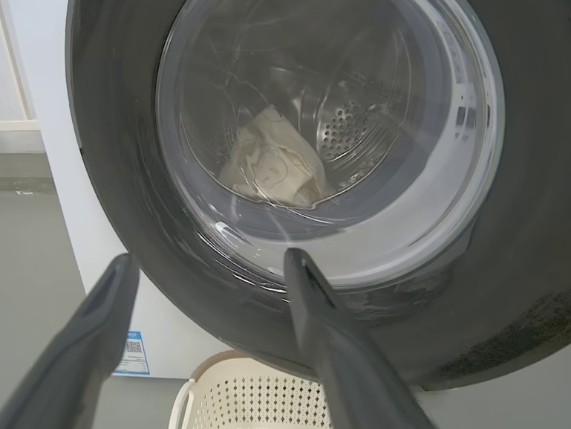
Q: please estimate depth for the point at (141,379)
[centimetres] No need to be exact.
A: 59
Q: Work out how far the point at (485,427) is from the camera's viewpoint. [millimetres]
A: 578
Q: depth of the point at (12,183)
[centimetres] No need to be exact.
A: 106
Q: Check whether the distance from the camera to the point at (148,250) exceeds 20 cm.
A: Yes
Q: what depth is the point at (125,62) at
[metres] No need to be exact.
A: 0.32
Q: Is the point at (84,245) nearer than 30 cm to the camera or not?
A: No
